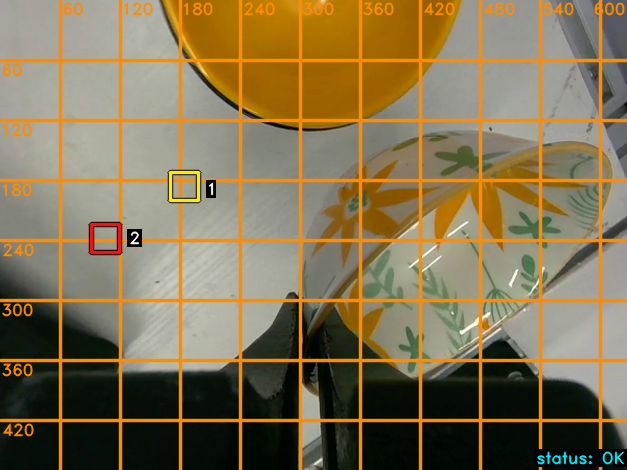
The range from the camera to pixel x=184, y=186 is 25 centimeters.
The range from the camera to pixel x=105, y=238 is 25 centimeters.
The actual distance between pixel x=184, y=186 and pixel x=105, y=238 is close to 6 centimeters.
